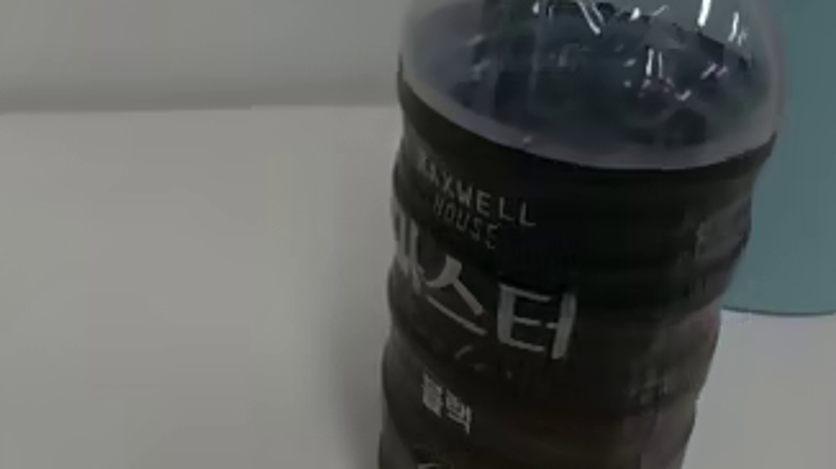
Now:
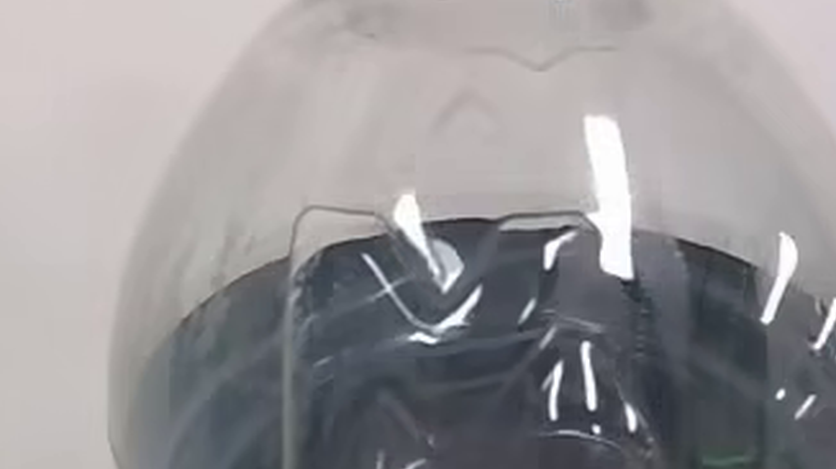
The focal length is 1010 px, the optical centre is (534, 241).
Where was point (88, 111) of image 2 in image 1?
out of view
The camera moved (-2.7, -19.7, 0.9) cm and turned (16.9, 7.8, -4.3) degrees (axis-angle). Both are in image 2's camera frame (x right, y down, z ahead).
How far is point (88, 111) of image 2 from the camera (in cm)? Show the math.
Same point in image 1: out of view, so can't triangulate
Depth ≈ 28.8 cm
